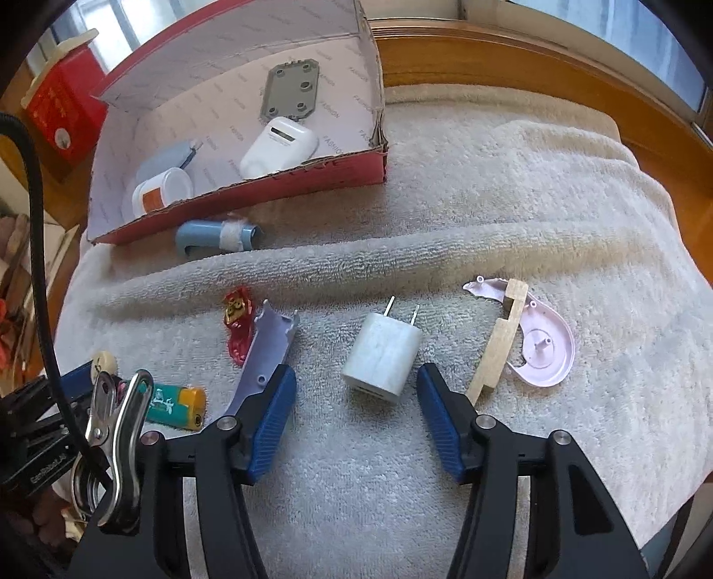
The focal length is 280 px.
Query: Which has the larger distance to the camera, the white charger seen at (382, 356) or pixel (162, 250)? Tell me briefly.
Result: Depth comparison of the white charger seen at (382, 356) and pixel (162, 250): the farther is pixel (162, 250).
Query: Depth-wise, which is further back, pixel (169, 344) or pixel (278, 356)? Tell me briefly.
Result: Checking pixel (169, 344) against pixel (278, 356), the farther from the camera turns out to be pixel (169, 344).
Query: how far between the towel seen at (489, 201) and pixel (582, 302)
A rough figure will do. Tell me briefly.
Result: Measured point to point, the towel seen at (489, 201) and pixel (582, 302) are 86 mm apart.
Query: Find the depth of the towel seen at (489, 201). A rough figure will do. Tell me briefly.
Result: The range from the camera to the towel seen at (489, 201) is 153 mm.
